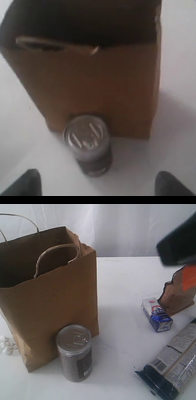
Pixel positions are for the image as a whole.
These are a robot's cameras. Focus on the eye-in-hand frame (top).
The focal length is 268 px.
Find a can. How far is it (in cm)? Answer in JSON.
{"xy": [88, 142], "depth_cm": 41.1}
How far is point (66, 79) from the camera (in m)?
0.362
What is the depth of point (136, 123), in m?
0.468
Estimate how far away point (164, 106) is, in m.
0.571
